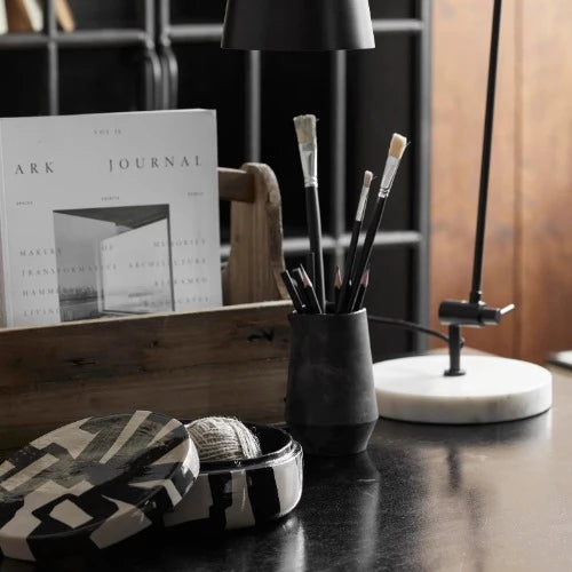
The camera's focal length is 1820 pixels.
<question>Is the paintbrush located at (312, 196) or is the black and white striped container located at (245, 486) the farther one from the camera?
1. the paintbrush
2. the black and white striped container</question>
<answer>1</answer>
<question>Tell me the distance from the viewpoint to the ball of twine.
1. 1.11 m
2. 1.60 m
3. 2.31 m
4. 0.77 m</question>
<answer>2</answer>
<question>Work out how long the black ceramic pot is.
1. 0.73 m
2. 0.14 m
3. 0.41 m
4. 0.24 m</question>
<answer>2</answer>
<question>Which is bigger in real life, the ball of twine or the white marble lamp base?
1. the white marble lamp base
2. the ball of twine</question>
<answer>1</answer>
